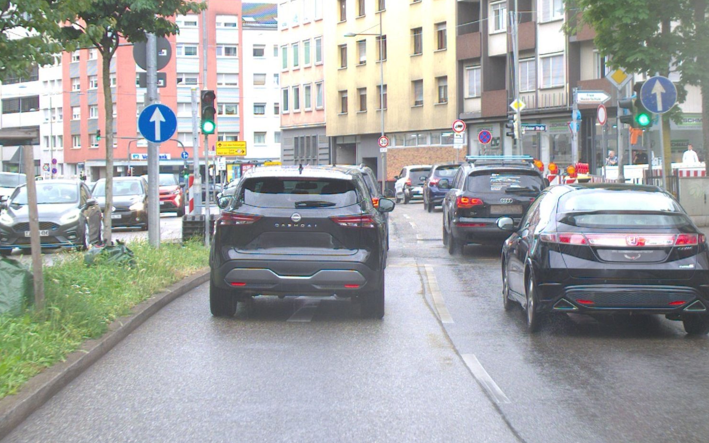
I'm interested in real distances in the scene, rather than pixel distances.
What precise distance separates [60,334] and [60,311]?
658mm

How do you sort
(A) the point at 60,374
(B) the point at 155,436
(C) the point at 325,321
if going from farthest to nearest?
1. (C) the point at 325,321
2. (A) the point at 60,374
3. (B) the point at 155,436

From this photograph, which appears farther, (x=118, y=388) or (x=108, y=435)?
(x=118, y=388)

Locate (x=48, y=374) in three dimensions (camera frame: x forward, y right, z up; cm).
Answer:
(1114, -209, -104)

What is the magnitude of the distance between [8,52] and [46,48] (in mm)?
329

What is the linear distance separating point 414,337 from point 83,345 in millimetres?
3683

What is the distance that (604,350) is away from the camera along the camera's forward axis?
47.9ft

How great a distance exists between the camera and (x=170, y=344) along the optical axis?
1452 centimetres

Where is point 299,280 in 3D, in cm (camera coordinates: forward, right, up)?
(1613, -54, -58)

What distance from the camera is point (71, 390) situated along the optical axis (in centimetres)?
1103

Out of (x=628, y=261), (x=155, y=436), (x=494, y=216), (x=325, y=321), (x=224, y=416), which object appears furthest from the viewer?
(x=494, y=216)

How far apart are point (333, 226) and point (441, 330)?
4.86ft

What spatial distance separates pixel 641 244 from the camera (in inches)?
586

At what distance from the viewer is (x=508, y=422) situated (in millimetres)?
10057

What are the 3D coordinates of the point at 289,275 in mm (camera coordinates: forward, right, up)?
(16106, -637, -525)

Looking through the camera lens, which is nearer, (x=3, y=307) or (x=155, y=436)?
(x=155, y=436)

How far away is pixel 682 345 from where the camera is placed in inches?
590

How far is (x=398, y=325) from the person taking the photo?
652 inches

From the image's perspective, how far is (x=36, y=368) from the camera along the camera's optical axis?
11.1m

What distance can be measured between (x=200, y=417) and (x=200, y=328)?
5.71 m

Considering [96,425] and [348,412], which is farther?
[348,412]

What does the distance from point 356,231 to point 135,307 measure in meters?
2.33

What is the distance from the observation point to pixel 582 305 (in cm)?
1484
